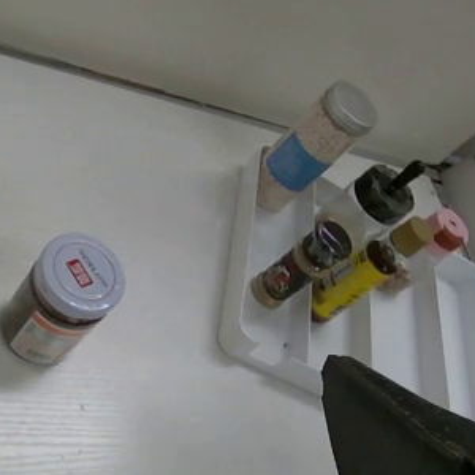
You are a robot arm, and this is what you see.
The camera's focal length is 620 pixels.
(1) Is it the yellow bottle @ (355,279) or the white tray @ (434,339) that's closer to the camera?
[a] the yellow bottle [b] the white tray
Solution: [a] the yellow bottle
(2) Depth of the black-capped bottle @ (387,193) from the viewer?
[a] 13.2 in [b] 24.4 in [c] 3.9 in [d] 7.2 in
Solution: [b] 24.4 in
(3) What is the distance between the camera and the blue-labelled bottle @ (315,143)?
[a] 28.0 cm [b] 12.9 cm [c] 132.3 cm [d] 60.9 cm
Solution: [d] 60.9 cm
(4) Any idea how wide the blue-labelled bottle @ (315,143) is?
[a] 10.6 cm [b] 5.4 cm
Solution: [b] 5.4 cm
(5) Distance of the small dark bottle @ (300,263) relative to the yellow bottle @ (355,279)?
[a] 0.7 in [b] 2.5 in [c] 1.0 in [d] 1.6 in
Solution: [b] 2.5 in
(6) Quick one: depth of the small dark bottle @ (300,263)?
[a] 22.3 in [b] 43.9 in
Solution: [a] 22.3 in
